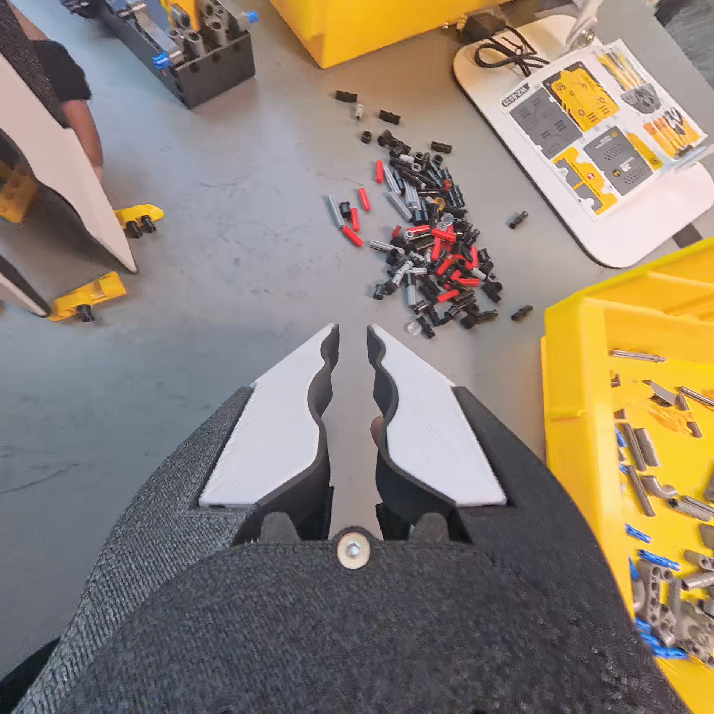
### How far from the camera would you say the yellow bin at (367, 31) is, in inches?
8.5 in.

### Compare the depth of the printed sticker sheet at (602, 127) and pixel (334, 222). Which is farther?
The printed sticker sheet at (602, 127).

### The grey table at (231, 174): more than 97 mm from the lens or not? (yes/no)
Yes.

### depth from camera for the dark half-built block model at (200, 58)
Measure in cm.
18.1 cm.

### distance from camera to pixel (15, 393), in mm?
151 mm.

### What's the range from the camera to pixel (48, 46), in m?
0.133 m.

